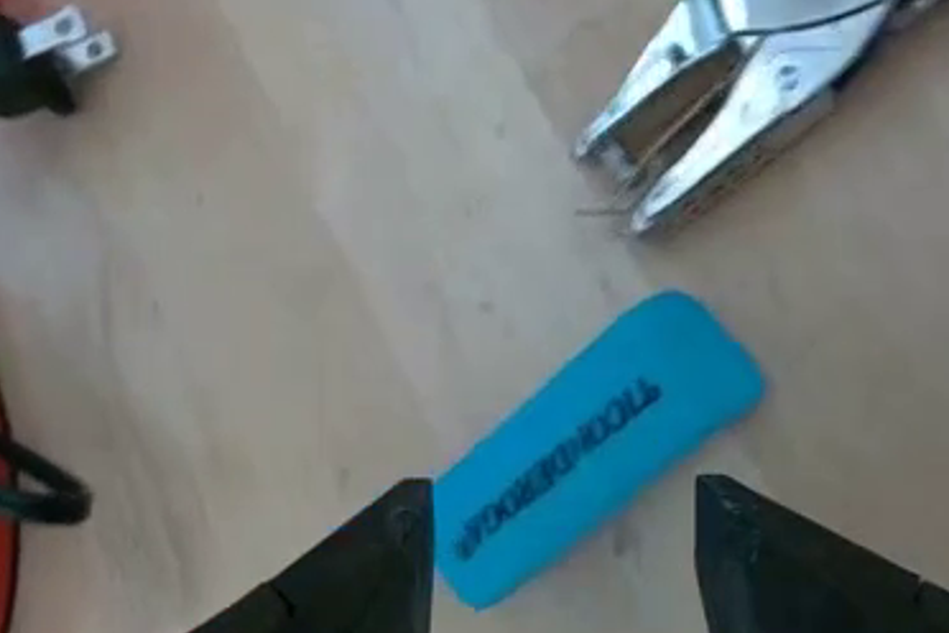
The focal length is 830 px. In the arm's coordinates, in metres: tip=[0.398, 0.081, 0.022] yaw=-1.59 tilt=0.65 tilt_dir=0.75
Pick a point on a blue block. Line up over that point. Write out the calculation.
Blue block: at (590, 445)
Spot straight below the gripper: (604, 499)
Error right in the picture ~ -0.001 m
Error up in the picture ~ 0.008 m
Picture right, in the arm's axes = (cos(yaw), sin(yaw)) = (cos(-1.59), sin(-1.59)) = (-0.019, -1.000)
Picture up, in the arm's axes = (-sin(yaw), cos(yaw)) = (1.000, -0.019)
Move = error right * picture right + error up * picture up = -0.001 * (-0.019, -1.000) + 0.008 * (1.000, -0.019) = (0.008, 0.001) m
New position = tip + move = (0.398, 0.081) + (0.008, 0.001) = (0.406, 0.082) m
Distance to move = sqrt(0.008**2 + 0.001**2) = 0.008 m
Lined up before moving (within 0.02 m)? 0.008 < 0.02, so yes
